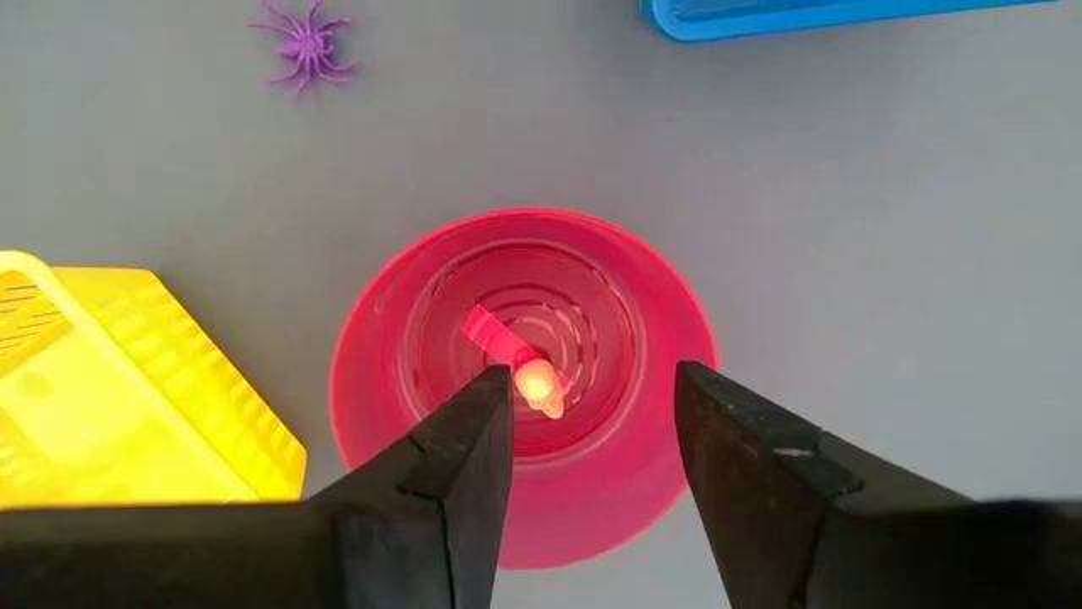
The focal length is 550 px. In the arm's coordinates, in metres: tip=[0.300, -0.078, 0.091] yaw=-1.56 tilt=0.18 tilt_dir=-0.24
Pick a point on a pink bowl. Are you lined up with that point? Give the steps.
Pink bowl: at (568, 279)
Spot straight below the gripper: (556, 303)
Gap right in the image ≈ 0.004 m
Gap up in the image ≈ 0.009 m
Image right, in the arm's axes = (cos(yaw), sin(yaw)) = (cos(-1.56), sin(-1.56)) = (0.011, -1.000)
Image up, in the arm's axes = (-sin(yaw), cos(yaw)) = (1.000, 0.011)
Move = gap right · image right + gap up · image up = 0.004 · (0.011, -1.000) + 0.009 · (1.000, 0.011) = (0.009, -0.004) m
Target = tip + move = (0.300, -0.078) + (0.009, -0.004) = (0.309, -0.082) m
Distance to move = √(0.009² + (-0.004)²) = 0.010 m
Lined up (within 0.02 m)? 0.010 < 0.02, so yes
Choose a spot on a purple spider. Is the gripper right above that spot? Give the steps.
Purple spider: at (306, 48)
Spot straight below the gripper: (556, 303)
Gap right in the image ≈ -0.082 m
Gap up in the image ≈ 0.086 m
Image right, in the arm's axes = (cos(yaw), sin(yaw)) = (cos(-1.56), sin(-1.56)) = (0.011, -1.000)
Image up, in the arm's axes = (-sin(yaw), cos(yaw)) = (1.000, 0.011)
Move = gap right · image right + gap up · image up = -0.082 · (0.011, -1.000) + 0.086 · (1.000, 0.011) = (0.085, 0.083) m
Target = tip + move = (0.300, -0.078) + (0.085, 0.083) = (0.385, 0.005) m
Distance to move = √(0.085² + 0.083²) = 0.119 m
Lined up (within 0.02 m)? 0.119 ≥ 0.02, so no
